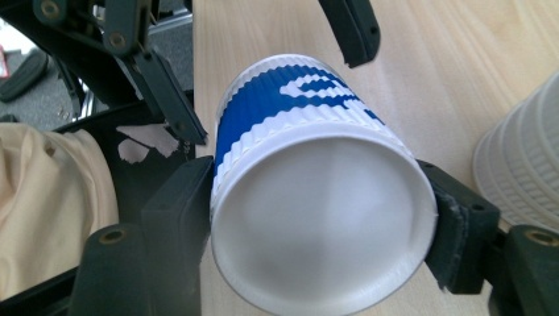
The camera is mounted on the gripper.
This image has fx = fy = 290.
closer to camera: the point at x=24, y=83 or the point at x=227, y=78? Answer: the point at x=227, y=78
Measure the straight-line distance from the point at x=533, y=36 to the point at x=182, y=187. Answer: 10.5 inches
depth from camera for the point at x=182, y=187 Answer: 2.7 inches
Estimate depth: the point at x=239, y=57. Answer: 9.7 inches
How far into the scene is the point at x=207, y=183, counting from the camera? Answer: 3.0 inches
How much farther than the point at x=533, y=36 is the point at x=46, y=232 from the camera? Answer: 1.8 inches
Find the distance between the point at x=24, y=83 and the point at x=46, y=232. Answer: 50.9 inches
